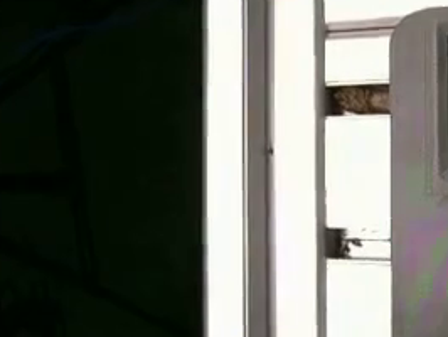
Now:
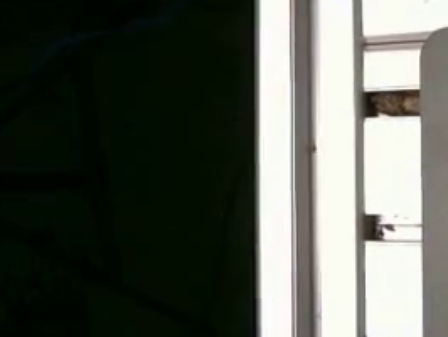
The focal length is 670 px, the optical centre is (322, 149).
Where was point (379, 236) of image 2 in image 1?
[344, 253]
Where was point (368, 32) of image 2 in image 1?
[330, 17]
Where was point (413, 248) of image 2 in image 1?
[382, 268]
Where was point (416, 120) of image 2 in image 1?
[386, 119]
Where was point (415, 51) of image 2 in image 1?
[384, 38]
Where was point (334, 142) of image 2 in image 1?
[291, 143]
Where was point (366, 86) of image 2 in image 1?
[328, 80]
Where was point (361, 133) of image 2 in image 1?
[322, 134]
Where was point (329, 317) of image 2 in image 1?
out of view
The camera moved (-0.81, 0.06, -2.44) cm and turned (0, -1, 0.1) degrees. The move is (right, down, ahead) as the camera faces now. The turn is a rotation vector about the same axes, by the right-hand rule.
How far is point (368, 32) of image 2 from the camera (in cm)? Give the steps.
Same point in image 1: (330, 17)
Lens distortion: small
With the camera's turn undone = (330, 17) rotated by (0, 1, -0.1) degrees = (341, 17)
Disparity in x = 341 − 368 = -27 px
Pixels from centre = 341 − 322 = 19 px
Depth = (focal length × move right − pixels from centre × move ahead) ÷ disparity = (670 × (-0.81) − 19 × (-2.44)) ÷ (-27) = (-542.7 − (-46.36)) ÷ (-27) = -496.34 ÷ (-27) = 18.4 cm
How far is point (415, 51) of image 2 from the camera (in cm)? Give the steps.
Same point in image 1: (384, 38)
Lens distortion: small
With the camera's turn undone = (384, 38) rotated by (0, 1, -0.1) degrees = (396, 38)
Disparity in x = 396 − 415 = -19 px
Pixels from centre = 396 − 322 = 74 px
Depth = (focal length × move right − pixels from centre × move ahead) ÷ disparity = (670 × (-0.81) − 74 × (-2.44)) ÷ (-19) = (-542.7 − (-180.56)) ÷ (-19) = -362.14 ÷ (-19) = 19.1 cm
